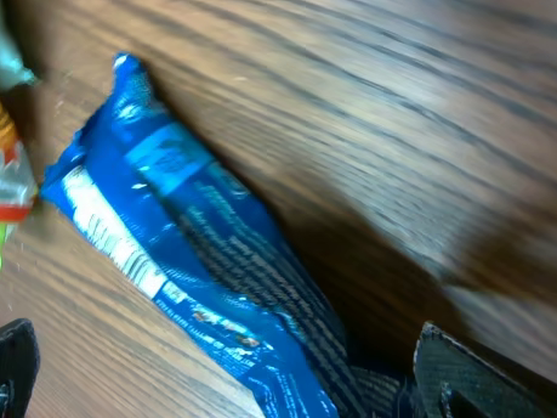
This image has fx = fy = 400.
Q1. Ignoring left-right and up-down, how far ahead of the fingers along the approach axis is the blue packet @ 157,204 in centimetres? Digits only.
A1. 3.6

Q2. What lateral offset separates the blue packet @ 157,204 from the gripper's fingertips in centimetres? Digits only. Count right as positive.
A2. -2.1

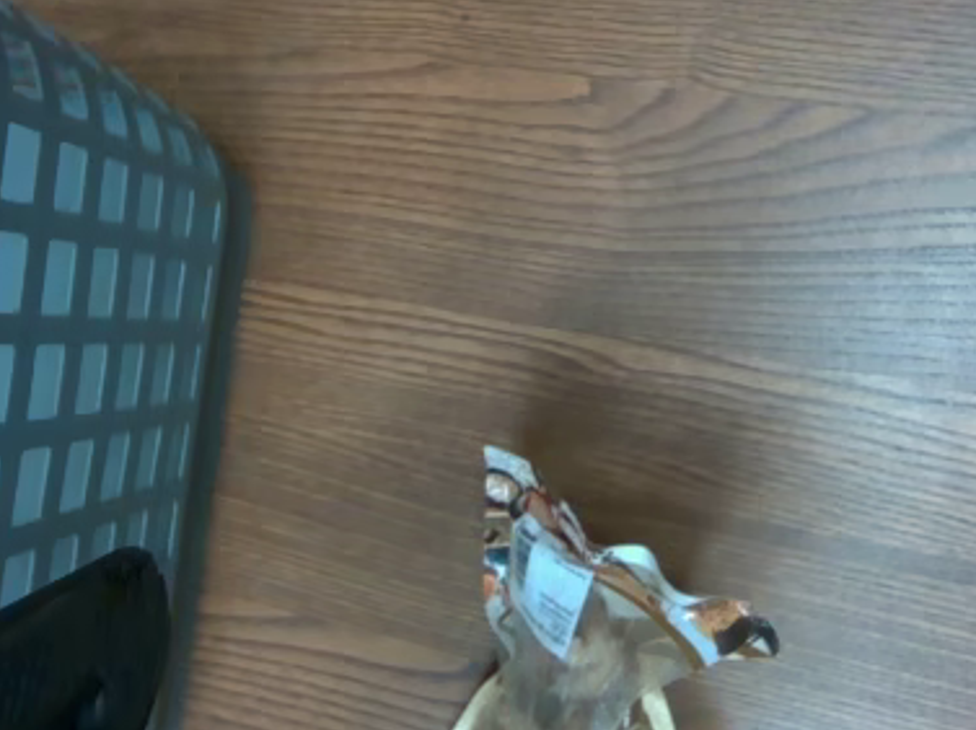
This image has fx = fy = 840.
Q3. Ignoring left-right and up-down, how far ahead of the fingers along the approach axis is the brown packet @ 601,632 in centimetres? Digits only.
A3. 15.0

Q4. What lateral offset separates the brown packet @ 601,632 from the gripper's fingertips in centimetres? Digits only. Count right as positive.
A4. +0.2

